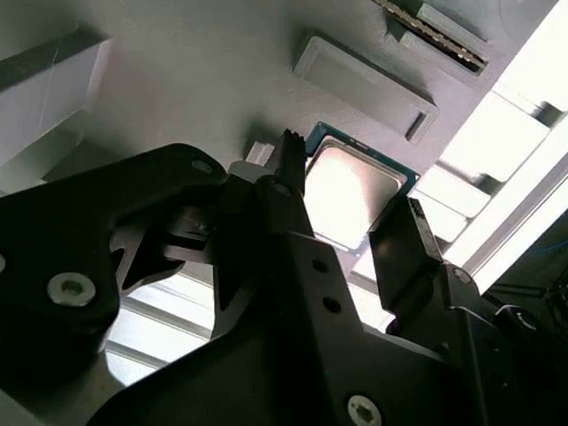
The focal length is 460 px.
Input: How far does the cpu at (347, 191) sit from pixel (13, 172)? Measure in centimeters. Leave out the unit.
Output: 16.3
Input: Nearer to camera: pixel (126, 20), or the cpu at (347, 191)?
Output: cpu at (347, 191)
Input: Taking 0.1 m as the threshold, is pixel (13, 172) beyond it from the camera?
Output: Yes.
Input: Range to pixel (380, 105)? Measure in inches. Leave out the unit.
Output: 7.1
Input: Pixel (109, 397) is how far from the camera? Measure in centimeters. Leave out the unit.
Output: 6.7
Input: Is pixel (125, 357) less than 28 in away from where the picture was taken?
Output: Yes.
